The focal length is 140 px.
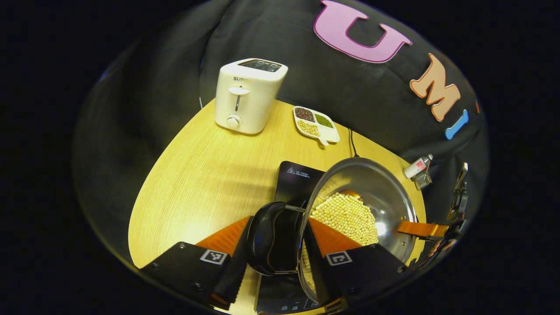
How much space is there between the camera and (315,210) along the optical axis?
7.05 inches

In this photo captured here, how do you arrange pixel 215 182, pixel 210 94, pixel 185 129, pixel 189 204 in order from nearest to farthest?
pixel 189 204, pixel 215 182, pixel 185 129, pixel 210 94

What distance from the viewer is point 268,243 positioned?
10.0cm

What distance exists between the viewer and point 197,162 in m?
0.209

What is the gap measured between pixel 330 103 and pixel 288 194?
0.393m

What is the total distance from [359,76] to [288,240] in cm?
50.5

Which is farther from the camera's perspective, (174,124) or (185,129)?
(174,124)

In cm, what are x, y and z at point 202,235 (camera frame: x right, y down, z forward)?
(-10.7, 11.7, 14.3)

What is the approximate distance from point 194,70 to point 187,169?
15.95 inches

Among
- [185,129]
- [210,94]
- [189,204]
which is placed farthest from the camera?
[210,94]

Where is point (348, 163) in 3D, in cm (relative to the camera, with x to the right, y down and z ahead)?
(9.0, 0.6, 16.8)

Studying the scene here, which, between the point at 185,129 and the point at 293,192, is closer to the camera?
the point at 293,192

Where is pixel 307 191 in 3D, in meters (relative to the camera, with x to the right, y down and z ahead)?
(0.041, 0.053, 0.199)

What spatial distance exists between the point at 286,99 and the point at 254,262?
477 millimetres

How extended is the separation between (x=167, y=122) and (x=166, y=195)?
0.386m

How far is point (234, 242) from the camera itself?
0.087 metres

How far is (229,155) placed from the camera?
0.242 meters

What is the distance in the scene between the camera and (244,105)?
8.61 inches

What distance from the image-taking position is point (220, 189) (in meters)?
0.197

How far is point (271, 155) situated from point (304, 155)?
0.269 feet

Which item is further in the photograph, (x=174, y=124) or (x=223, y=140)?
(x=174, y=124)

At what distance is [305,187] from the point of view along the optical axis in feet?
0.665

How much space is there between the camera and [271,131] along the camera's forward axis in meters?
0.324
